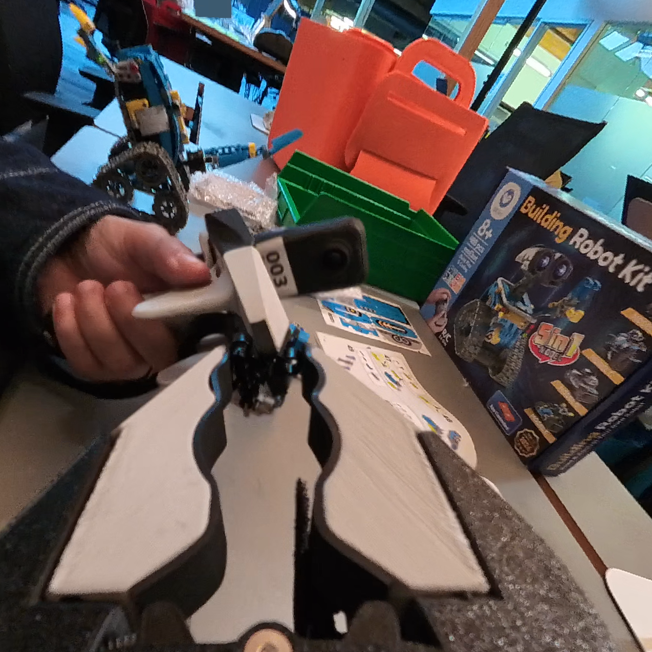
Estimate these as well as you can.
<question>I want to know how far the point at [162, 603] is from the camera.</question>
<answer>5.1 cm</answer>
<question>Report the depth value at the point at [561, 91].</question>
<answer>564.0 cm</answer>
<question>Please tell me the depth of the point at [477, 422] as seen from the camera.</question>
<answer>50.2 cm</answer>
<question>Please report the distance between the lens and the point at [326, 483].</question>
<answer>7.7 cm</answer>
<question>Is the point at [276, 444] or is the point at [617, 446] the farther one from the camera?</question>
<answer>the point at [617, 446]</answer>
